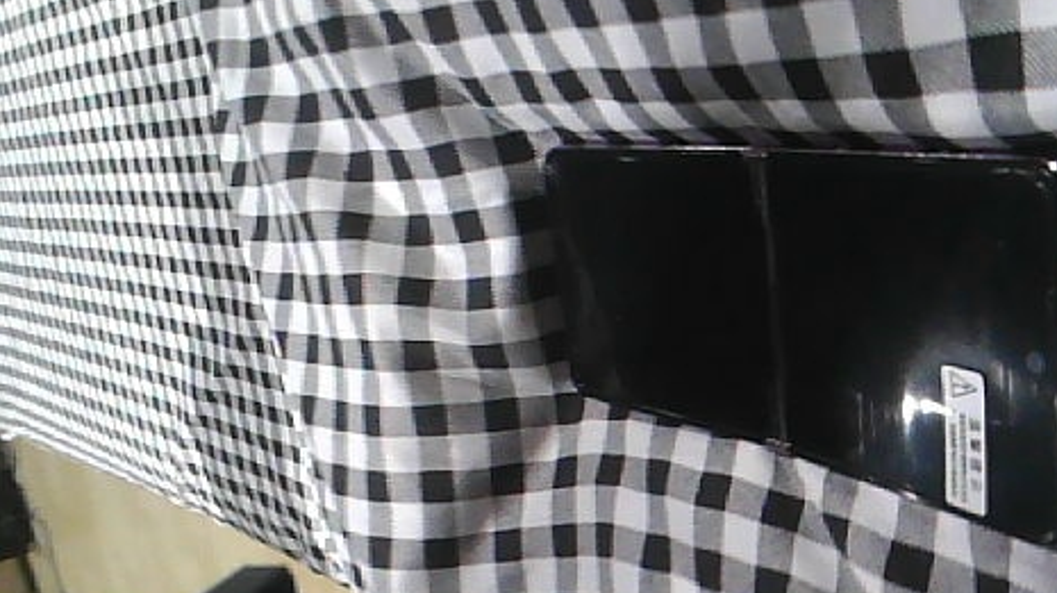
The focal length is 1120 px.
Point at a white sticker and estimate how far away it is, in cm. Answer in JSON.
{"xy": [964, 432], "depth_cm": 22.7}
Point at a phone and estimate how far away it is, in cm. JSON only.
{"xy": [814, 344], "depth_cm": 25.6}
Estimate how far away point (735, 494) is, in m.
0.286
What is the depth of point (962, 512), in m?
0.232
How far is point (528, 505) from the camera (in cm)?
34.2
